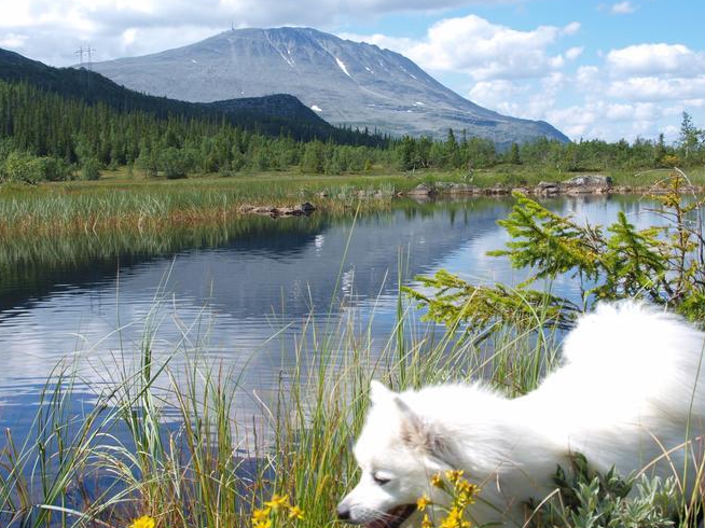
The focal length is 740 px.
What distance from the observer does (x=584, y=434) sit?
287 cm

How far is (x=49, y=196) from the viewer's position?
36.0m

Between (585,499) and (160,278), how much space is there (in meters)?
18.6

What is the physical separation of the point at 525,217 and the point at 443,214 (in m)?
38.9

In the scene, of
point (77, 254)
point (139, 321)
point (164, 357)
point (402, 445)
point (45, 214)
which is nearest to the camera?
point (402, 445)

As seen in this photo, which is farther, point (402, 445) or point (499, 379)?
point (499, 379)

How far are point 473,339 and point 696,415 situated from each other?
2.05m

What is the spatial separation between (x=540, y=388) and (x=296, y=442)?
166 cm

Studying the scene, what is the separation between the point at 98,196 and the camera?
118 ft

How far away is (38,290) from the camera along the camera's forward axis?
1888 cm

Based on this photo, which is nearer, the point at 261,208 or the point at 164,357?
the point at 164,357

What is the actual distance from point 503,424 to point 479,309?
2985mm

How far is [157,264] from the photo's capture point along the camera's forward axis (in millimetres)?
23366

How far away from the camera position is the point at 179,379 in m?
8.97

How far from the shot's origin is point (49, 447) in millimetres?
7059

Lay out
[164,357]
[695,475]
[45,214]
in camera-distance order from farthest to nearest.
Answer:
1. [45,214]
2. [164,357]
3. [695,475]

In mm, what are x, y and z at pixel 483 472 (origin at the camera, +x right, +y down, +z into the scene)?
(451, 717, 2533)

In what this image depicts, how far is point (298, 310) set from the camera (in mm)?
14860

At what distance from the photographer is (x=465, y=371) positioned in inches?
260

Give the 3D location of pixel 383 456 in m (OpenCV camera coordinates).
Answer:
(0.11, 0.67, 2.57)

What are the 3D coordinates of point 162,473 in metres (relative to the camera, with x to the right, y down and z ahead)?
(-1.08, 1.19, 4.28)

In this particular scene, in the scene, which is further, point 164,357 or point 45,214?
point 45,214

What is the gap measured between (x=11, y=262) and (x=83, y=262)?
7.65ft
